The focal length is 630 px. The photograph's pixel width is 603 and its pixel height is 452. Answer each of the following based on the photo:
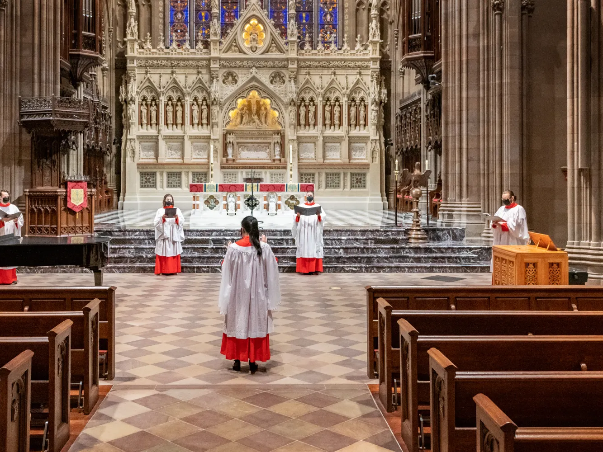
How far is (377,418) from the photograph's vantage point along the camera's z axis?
5.01m

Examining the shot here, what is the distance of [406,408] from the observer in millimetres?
4635

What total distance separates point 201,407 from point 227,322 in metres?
1.31

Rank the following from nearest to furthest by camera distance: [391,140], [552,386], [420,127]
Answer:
[552,386] < [420,127] < [391,140]

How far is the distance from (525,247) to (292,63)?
1843 cm

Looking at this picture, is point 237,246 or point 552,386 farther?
point 237,246

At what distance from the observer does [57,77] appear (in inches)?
616

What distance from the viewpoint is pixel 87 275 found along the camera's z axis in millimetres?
12414

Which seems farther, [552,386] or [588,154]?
[588,154]

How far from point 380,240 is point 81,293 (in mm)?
9797

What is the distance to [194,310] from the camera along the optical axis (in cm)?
921

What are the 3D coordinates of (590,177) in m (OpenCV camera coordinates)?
(4.77, -0.80, 10.86)

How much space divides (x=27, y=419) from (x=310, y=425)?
2.14 meters

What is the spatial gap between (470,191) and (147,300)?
8744 mm

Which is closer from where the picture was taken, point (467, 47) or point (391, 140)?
point (467, 47)

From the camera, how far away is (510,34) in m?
14.3

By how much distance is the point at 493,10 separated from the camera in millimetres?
14509

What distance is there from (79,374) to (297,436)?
1899 mm

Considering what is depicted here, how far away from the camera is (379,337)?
18.1 feet

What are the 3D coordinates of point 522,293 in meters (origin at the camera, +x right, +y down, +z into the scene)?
(2.10, 0.65, 6.19)

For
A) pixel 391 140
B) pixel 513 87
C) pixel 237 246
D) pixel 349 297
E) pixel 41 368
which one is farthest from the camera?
pixel 391 140

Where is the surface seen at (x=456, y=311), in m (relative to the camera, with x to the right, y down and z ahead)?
(1.18, 0.66, 4.95)

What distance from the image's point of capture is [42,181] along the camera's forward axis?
14.3 m
